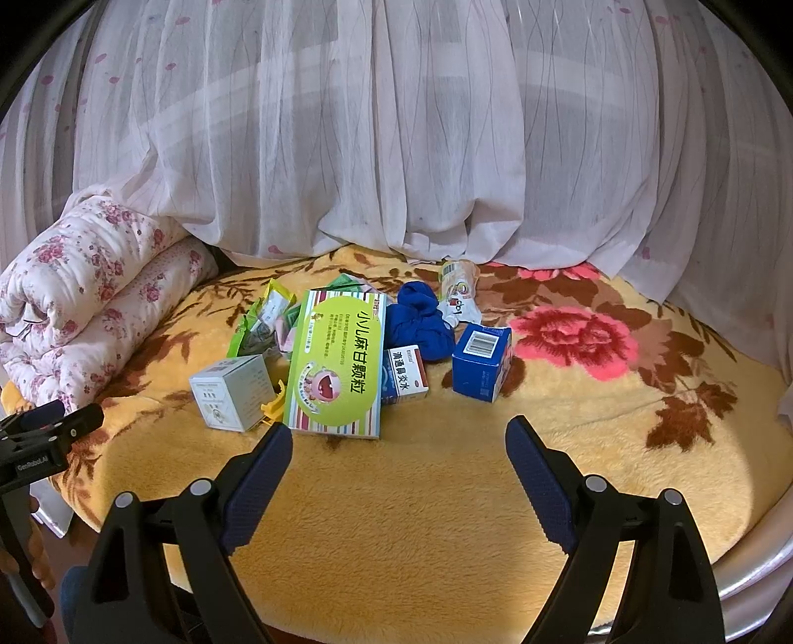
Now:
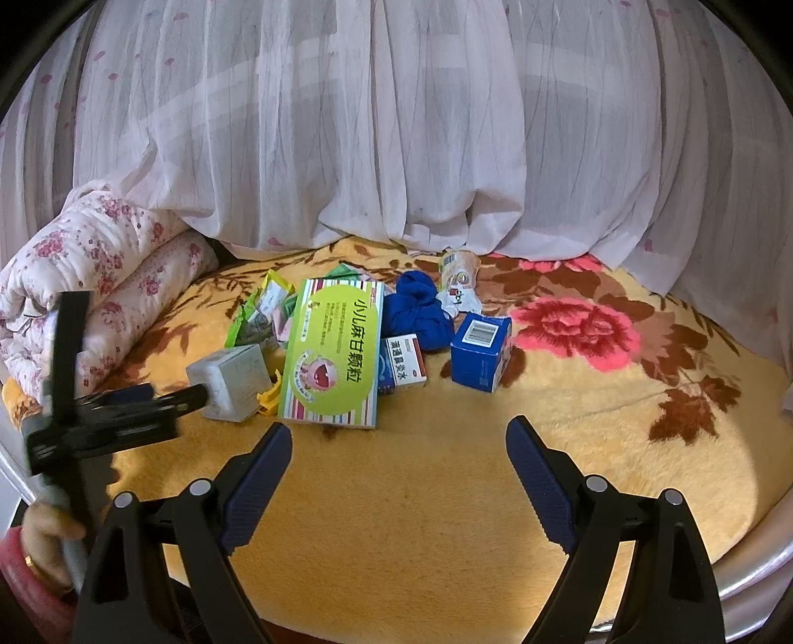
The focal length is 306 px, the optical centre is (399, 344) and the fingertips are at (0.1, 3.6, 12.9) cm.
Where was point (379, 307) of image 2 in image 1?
[382, 319]
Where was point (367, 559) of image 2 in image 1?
[373, 565]
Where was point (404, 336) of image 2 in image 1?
[406, 346]
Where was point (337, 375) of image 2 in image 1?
[341, 386]
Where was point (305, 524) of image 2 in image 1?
[310, 532]
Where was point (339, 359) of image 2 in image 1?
[343, 370]
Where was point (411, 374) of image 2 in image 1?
[413, 385]
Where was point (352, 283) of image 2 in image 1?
[355, 294]
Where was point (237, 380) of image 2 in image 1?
[241, 391]
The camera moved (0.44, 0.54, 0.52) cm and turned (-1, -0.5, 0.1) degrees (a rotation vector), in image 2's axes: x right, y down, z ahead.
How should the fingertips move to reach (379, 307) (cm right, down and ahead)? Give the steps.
Same point in image 1: (382, 319)
Lens distortion: small
With the camera's turn undone = (382, 319) rotated by (1, 0.5, -0.1) degrees = (385, 314)
Disparity in y = 314 - 307 = 7 px, too small to triangulate
Depth ≈ 28.5 cm
Right of the camera = (x - centre x) × depth / focal length = (379 - 399) × 28.5 / 306 = -1.9 cm
Down from the camera = (y - centre y) × depth / focal length = (307 - 344) × 28.5 / 306 = -3.4 cm
Offset = (right, down, depth) - fingertips = (-1.9, -3.4, 28.5) - (0.1, 3.6, 12.9) = (-2.0, -7.0, 15.6) cm
Would the fingertips close on that exact spot? no
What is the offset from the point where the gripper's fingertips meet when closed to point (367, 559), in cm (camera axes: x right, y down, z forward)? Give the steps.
Same point in image 1: (373, 565)
Lens distortion: too large to triangulate
Depth ≈ 15.4 cm
Right of the camera ≈ -2.0 cm
Down from the camera ≈ 13.3 cm
Offset = (right, down, depth) - fingertips = (-2.0, 13.3, 15.4) - (0.1, 3.6, 12.9) = (-2.1, 9.7, 2.5) cm
Would the fingertips close on that exact spot? no
